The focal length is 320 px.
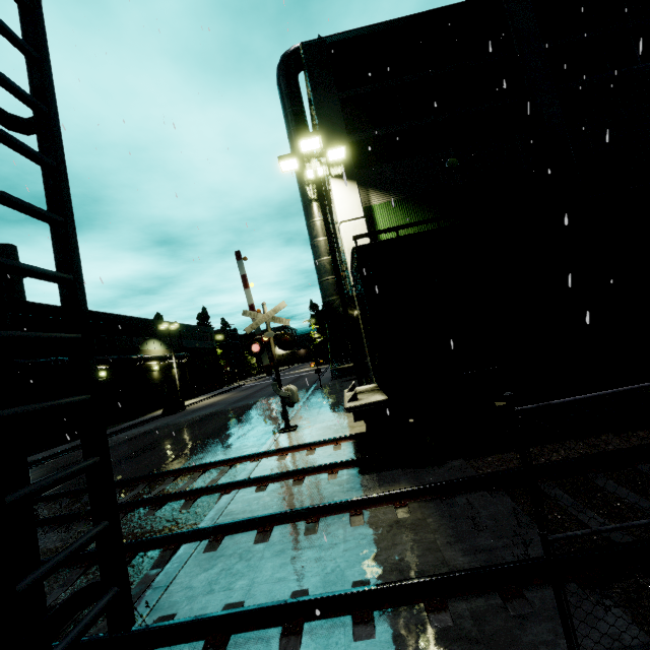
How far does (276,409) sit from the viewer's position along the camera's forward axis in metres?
20.7

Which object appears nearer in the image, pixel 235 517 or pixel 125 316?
pixel 235 517

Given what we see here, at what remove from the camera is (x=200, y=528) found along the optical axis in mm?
5645

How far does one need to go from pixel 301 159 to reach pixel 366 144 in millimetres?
2853

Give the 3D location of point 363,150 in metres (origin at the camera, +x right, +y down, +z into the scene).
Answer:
(1.50, -6.85, 12.77)

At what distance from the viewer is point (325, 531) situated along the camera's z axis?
5113 mm

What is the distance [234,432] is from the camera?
16250 mm

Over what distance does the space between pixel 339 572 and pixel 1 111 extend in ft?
18.9

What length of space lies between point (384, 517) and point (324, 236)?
10.7m

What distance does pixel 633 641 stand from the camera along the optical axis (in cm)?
261

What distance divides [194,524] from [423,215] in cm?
1197

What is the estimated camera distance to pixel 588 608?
296cm

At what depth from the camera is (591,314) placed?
31.9ft

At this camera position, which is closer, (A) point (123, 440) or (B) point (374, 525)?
(B) point (374, 525)

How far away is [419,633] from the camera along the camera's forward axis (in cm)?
306

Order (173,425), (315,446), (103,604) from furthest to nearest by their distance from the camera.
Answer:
(173,425) > (315,446) > (103,604)

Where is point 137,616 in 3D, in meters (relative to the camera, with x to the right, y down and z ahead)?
(-2.23, 3.47, 3.86)

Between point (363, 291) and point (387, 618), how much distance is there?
5.98 meters

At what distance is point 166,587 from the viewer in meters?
4.51

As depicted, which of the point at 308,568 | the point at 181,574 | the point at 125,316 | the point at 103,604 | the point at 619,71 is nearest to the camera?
the point at 103,604

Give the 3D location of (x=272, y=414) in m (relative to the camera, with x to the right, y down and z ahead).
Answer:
(-3.07, 5.27, 19.06)

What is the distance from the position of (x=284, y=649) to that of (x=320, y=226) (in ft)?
41.1

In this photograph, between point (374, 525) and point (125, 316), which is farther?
point (125, 316)
